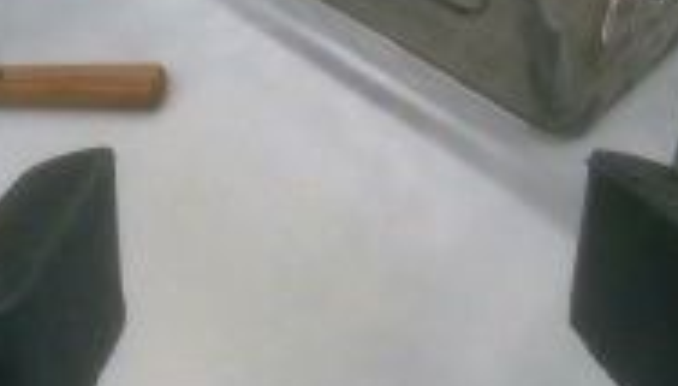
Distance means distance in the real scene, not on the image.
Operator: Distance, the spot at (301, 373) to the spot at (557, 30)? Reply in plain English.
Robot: Roughly 11.3 centimeters.
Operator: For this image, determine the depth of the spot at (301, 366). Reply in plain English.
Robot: 20.4 centimeters.
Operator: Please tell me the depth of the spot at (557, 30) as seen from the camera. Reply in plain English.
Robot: About 21.3 centimeters from the camera.
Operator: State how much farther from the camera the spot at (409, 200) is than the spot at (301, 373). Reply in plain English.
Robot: The gap is 3.3 centimeters.
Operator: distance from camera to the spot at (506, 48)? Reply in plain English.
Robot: Close to 23.2 centimeters.
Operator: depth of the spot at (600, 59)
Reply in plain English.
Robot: About 22.3 centimeters.
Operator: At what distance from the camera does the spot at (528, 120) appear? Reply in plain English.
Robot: The spot at (528, 120) sits about 24.7 centimeters away.
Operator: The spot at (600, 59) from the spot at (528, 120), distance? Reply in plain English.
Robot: Looks like 3.2 centimeters.
